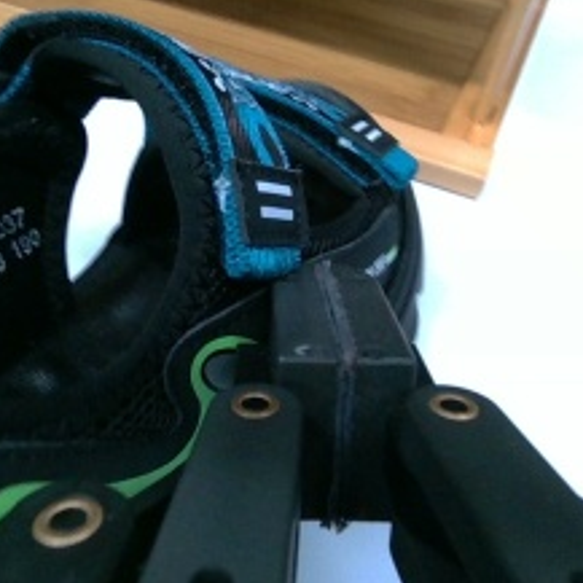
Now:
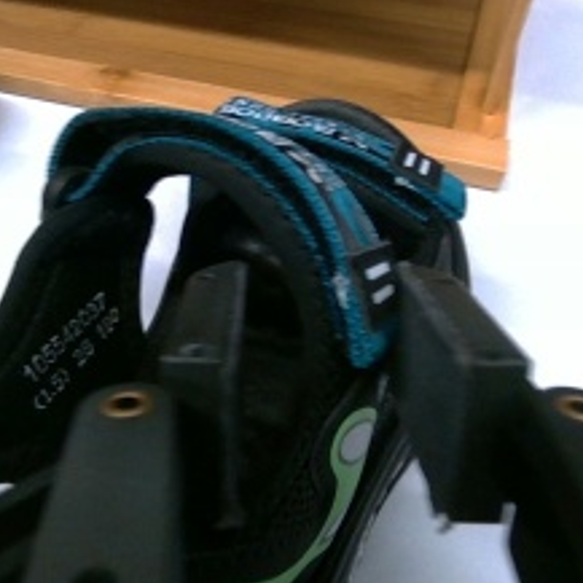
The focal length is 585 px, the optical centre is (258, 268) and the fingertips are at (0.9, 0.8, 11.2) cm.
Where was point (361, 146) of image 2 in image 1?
[312, 107]
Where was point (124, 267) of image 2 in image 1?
[53, 191]
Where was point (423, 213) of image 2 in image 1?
[364, 178]
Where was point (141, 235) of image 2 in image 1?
[69, 158]
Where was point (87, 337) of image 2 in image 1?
out of view
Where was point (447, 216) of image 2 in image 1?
[389, 184]
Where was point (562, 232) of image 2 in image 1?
[531, 244]
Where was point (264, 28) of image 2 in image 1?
[274, 20]
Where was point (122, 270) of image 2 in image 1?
[50, 193]
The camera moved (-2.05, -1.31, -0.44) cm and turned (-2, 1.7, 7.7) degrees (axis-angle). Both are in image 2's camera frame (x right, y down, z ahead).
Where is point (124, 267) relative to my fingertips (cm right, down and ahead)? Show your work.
In image 1: (53, 191)
Lens distortion: small
With the camera's turn undone = (53, 191) rotated by (2, -1.7, -7.7) degrees = (22, 199)
Disparity in x = 22 - 124 = -102 px
Pixels from centre = 22 - 258 = -236 px
Depth = (focal length * move right - pixels from centre * move ahead) / disparity = (585 * (-2.05) - (-236) * (-0.44)) / (-102) = (-1199.25 - 103.84) / (-102) = -1303.09 / (-102) = 12.8 cm
Right of the camera = (x - centre x) * depth / focal length = (124 - 258) * 12.8 / 585 = -2.9 cm
Down from the camera = (y - centre y) * depth / focal length = (267 - 268) * 12.8 / 585 = 0.0 cm
Offset = (right, down, depth) - fingertips = (-2.9, 0.0, 12.8) - (0.9, 0.8, 11.2) = (-3.8, -0.8, 1.6) cm
Would the fingertips close on that exact spot? no
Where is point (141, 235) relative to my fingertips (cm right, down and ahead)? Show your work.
In image 1: (69, 158)
Lens distortion: small
With the camera's turn undone = (69, 158) rotated by (2, -1.7, -7.7) degrees = (34, 164)
Disparity in x = 34 - 141 = -107 px
Pixels from centre = 34 - 258 = -224 px
Depth = (focal length * move right - pixels from centre * move ahead) / disparity = (585 * (-2.05) - (-224) * (-0.44)) / (-107) = (-1199.25 - 98.56) / (-107) = -1297.81 / (-107) = 12.1 cm
Right of the camera = (x - centre x) * depth / focal length = (141 - 258) * 12.1 / 585 = -2.4 cm
Down from the camera = (y - centre y) * depth / focal length = (235 - 268) * 12.1 / 585 = -0.7 cm
Offset = (right, down, depth) - fingertips = (-2.4, -0.7, 12.1) - (0.9, 0.8, 11.2) = (-3.3, -1.5, 0.9) cm
Would the fingertips close on that exact spot? maybe
